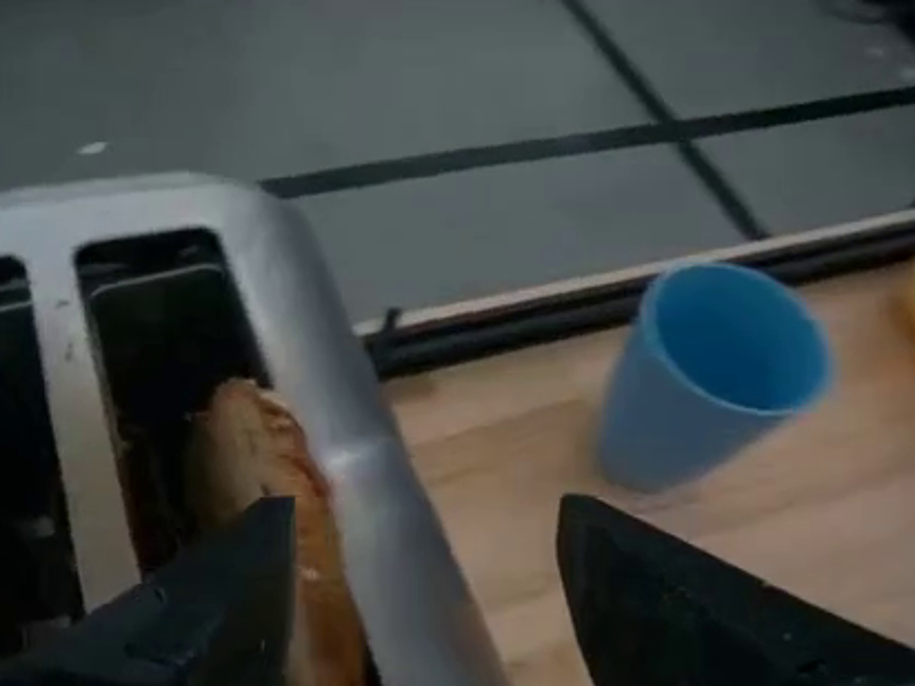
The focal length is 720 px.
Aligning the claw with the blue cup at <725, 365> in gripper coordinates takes 153 mm right and 40 mm down.
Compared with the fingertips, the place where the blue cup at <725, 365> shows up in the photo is higher.
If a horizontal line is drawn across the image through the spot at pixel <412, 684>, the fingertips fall above it.
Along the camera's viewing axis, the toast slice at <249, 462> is 139 mm out.
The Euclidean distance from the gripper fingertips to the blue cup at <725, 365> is 274 mm.
